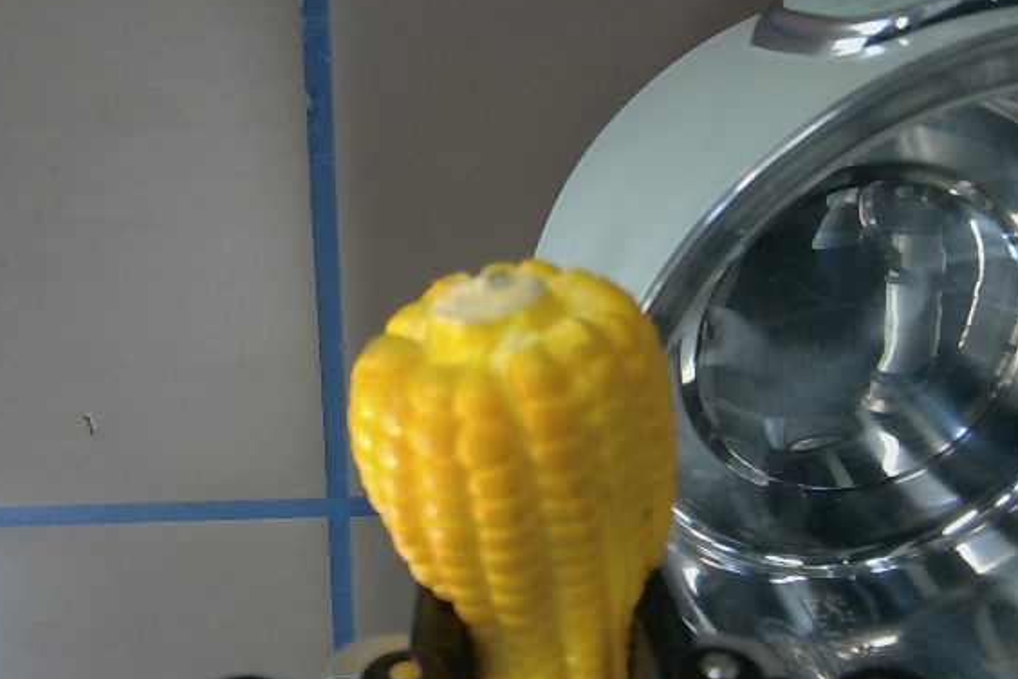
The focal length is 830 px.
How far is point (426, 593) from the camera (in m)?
0.136
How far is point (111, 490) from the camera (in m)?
0.363
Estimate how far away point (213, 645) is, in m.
0.395
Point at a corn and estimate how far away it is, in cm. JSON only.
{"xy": [511, 432], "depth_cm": 11.1}
